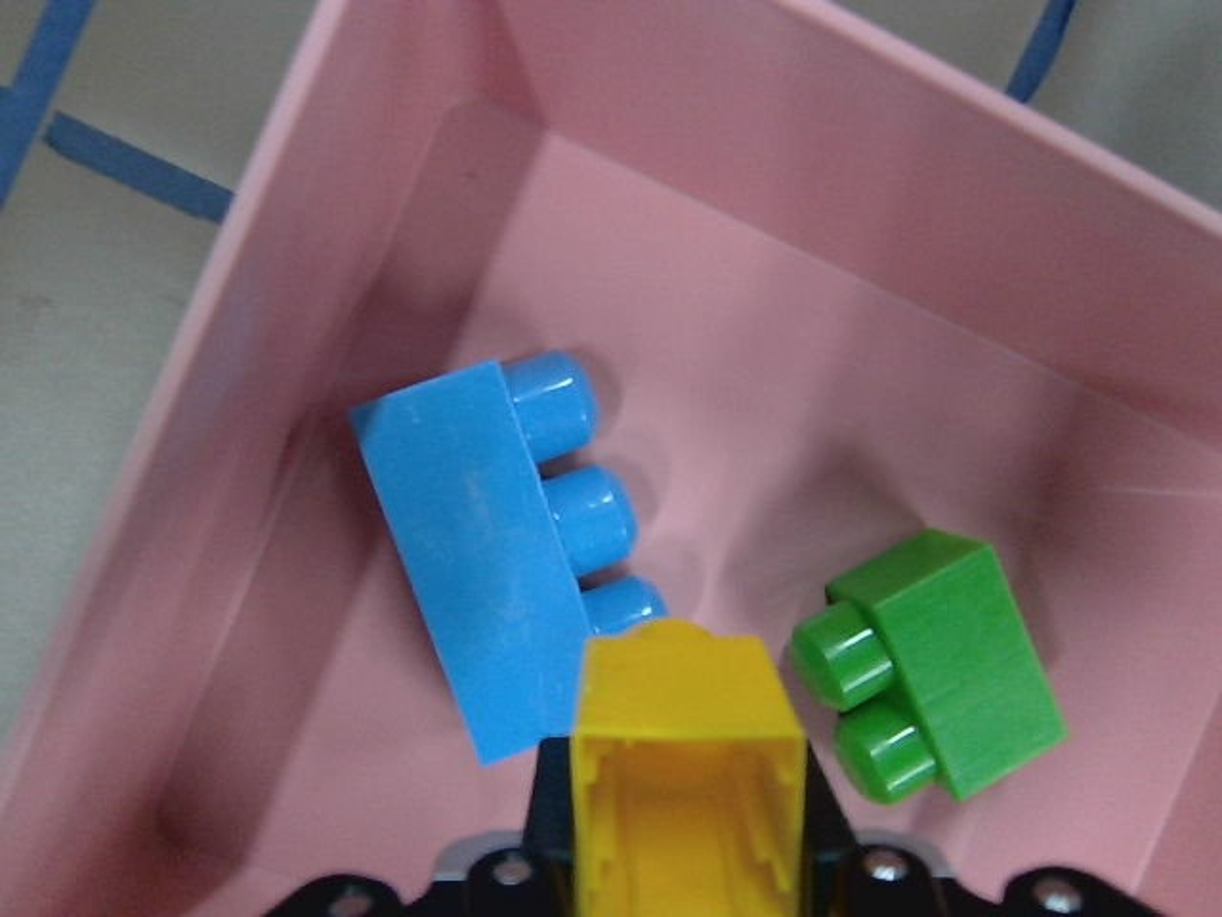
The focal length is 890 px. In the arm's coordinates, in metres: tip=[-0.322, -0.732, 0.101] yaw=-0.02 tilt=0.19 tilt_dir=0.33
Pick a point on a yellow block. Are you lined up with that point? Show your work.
Yellow block: at (690, 744)
Going straight down, the gripper lands at: (600, 644)
Offset right in the picture ≈ -0.006 m, after correcting for the viewing angle (in raw pixels, the point is right of the landing spot)
Offset up in the picture ≈ 0.019 m, after correcting for the viewing angle (in raw pixels, the point is below the landing spot)
Picture right, in the arm's axes = (cos(yaw), sin(yaw)) = (cos(-0.02), sin(-0.02)) = (1.000, -0.020)
Picture up, in the arm's axes = (-sin(yaw), cos(yaw)) = (0.020, 1.000)
Move = offset right * picture right + offset up * picture up = -0.006 * (1.000, -0.020) + 0.019 * (0.020, 1.000) = (-0.006, 0.019) m
Target = tip + move = (-0.322, -0.732) + (-0.006, 0.019) = (-0.328, -0.713) m
Distance to move = sqrt((-0.006)^2 + 0.019^2) = 0.01992 m
Lined up (within 0.02 m)? 0.01992 < 0.02, so yes
